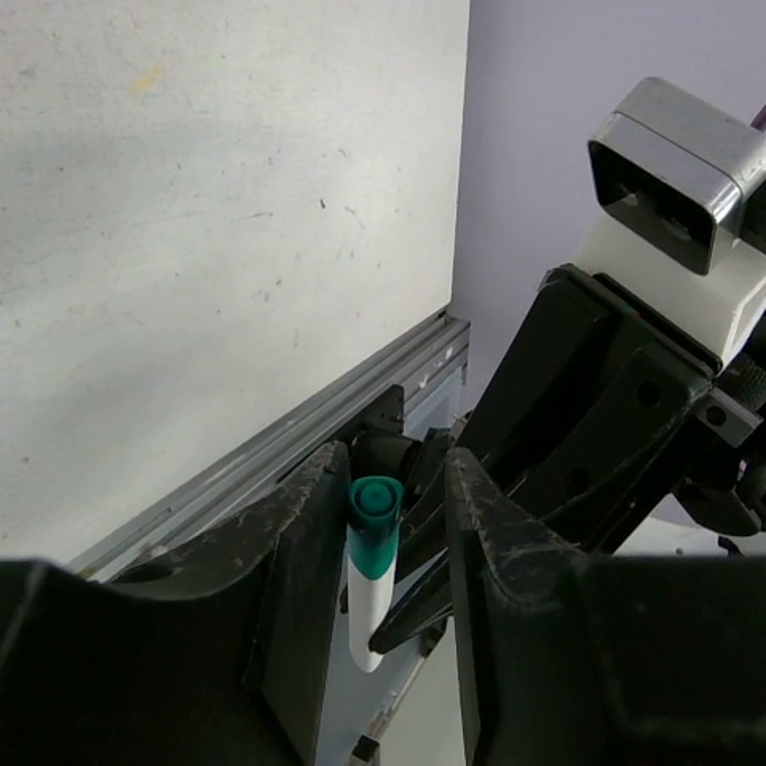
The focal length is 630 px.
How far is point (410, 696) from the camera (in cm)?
99.2
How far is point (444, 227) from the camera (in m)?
0.692
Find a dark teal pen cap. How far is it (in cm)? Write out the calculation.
Position in the image: (375, 495)
Edges: (350, 526), (398, 528)
Size in pixels = √((398 − 350)² + (528 − 526)²) = 48 px
Real size ≈ 1.1 cm
Distance = focal length × real size ÷ size in pixels = 630 × 1.1 ÷ 48 = 14.4 cm
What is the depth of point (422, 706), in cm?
104.1
